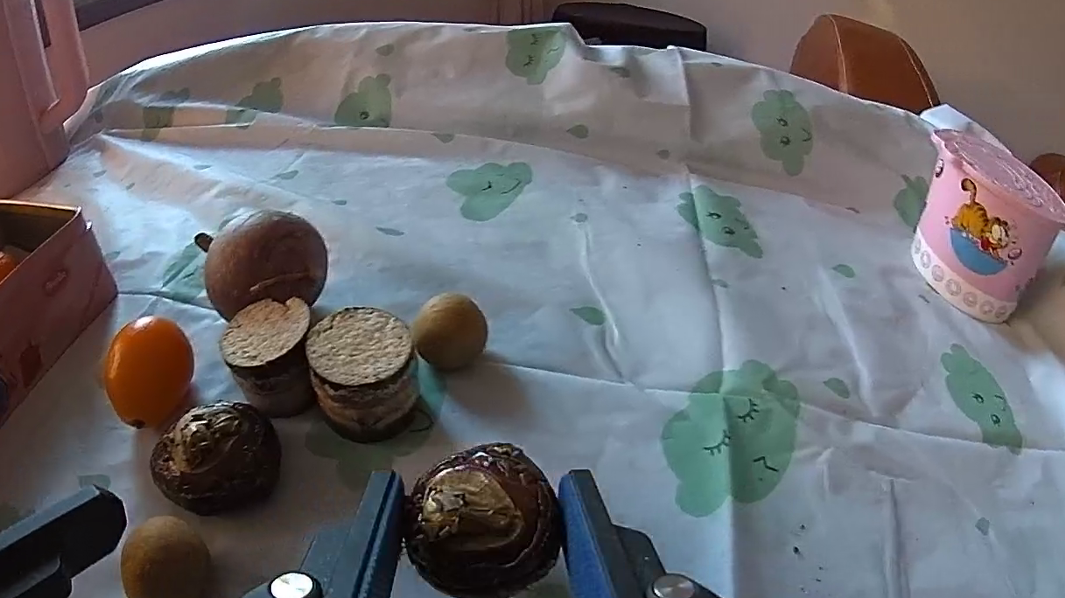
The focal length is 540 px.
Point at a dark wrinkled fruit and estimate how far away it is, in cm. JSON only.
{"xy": [482, 523], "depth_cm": 10.6}
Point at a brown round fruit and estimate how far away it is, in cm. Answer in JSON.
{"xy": [274, 254], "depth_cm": 17.3}
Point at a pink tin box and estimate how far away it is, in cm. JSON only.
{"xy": [59, 286], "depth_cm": 18.6}
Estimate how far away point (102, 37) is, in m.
0.848
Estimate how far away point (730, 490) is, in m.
0.145
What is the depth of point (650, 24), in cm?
160.7
